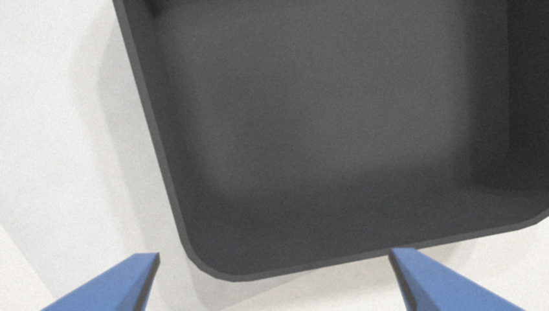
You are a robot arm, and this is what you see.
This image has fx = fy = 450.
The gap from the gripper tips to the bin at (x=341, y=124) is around 0.160 m.
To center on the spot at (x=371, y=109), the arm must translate right.
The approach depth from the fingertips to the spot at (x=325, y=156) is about 0.152 m.
